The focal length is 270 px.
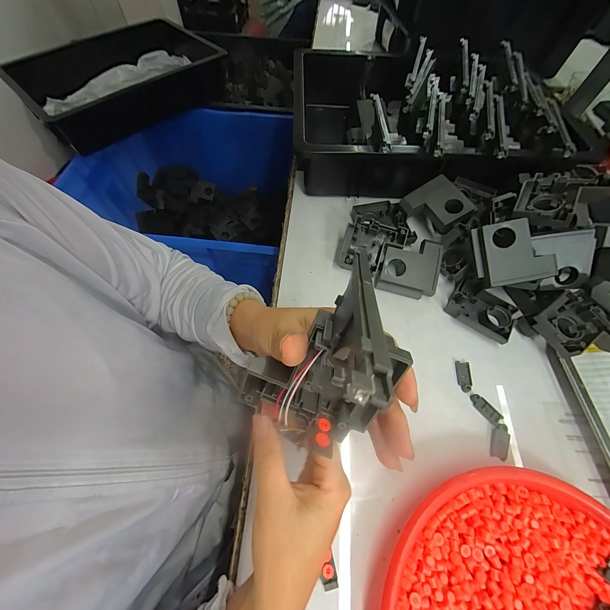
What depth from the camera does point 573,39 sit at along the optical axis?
63.6 cm

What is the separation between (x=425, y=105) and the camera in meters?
0.432

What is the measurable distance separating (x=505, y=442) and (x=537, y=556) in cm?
8.9

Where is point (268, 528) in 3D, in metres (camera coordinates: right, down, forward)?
(-0.022, 0.133, 0.160)

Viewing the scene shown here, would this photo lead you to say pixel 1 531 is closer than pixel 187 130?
Yes

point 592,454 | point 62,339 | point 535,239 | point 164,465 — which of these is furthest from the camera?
point 535,239

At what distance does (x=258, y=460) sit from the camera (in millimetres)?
174

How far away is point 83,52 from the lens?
2.588ft

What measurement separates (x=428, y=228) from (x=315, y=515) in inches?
16.35

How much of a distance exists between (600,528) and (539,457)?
0.200ft

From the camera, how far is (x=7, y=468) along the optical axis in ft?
0.454

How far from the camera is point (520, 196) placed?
0.345 m

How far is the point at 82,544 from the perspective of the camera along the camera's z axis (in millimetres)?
148

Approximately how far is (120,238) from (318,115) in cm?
54.1

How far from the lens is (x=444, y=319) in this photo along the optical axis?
0.357 meters

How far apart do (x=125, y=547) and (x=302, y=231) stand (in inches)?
16.20

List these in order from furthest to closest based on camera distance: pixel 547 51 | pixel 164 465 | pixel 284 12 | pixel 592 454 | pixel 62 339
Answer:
pixel 284 12 → pixel 547 51 → pixel 592 454 → pixel 164 465 → pixel 62 339

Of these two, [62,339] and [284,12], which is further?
[284,12]

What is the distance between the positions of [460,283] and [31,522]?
446 millimetres

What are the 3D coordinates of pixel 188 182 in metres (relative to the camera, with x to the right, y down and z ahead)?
(-0.394, -0.414, 0.910)

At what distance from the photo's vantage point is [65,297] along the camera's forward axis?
175 millimetres

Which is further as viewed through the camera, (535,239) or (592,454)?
(535,239)

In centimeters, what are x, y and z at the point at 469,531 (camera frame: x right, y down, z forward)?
(14.5, 20.0, 23.7)
